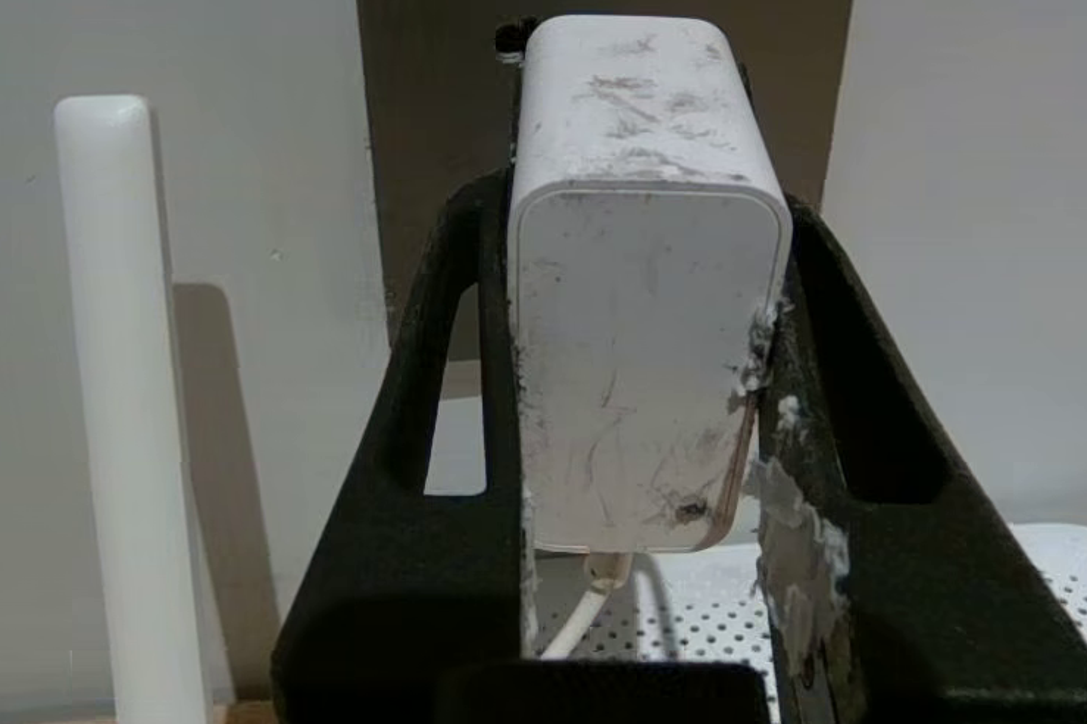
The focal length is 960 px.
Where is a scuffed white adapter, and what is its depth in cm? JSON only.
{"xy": [650, 218], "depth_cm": 9.9}
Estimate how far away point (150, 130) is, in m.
0.14
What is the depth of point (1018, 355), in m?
0.22
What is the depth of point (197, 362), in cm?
19.3
